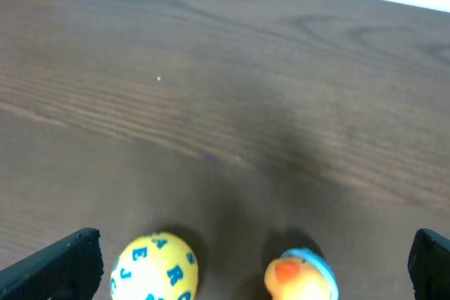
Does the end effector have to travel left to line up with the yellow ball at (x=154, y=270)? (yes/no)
yes
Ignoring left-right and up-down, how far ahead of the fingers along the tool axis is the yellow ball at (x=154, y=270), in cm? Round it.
9 centimeters
